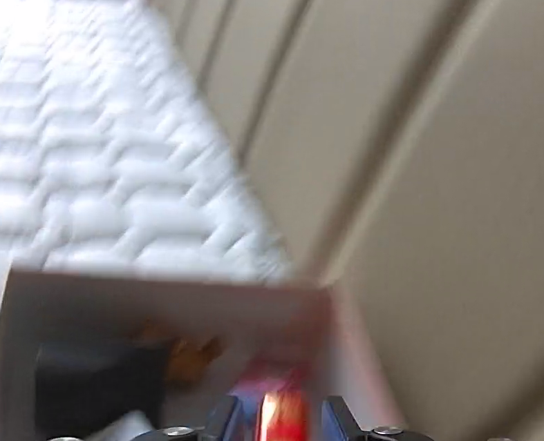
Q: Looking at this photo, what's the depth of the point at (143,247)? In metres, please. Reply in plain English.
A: The z-distance from the camera to the point at (143,247) is 0.395 metres.
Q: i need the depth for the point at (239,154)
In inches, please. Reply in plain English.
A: The range from the camera to the point at (239,154) is 20.9 inches.
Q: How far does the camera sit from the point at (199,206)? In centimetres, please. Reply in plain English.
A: The point at (199,206) appears at a camera distance of 46.0 centimetres.
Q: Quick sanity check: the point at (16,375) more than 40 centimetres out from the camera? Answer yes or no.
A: No
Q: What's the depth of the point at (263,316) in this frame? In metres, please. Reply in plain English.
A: From where the picture was taken, the point at (263,316) is about 0.306 metres away.
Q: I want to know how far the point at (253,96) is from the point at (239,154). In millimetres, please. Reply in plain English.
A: The distance from the point at (253,96) to the point at (239,154) is 62 millimetres.
